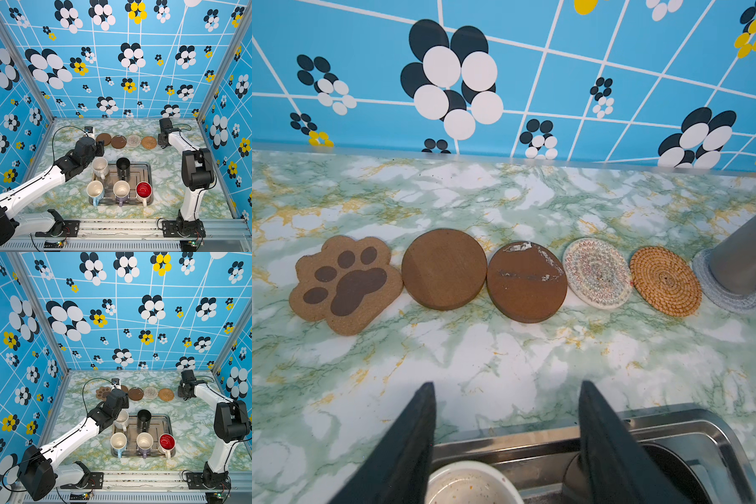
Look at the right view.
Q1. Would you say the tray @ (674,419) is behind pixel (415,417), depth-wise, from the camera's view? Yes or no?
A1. yes

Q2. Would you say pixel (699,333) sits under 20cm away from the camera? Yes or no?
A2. no

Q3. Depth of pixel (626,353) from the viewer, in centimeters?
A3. 35.6cm

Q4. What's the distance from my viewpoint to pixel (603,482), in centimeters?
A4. 7.7cm

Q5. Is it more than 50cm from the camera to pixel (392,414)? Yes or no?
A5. no

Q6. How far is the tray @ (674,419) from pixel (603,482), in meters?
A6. 0.307m

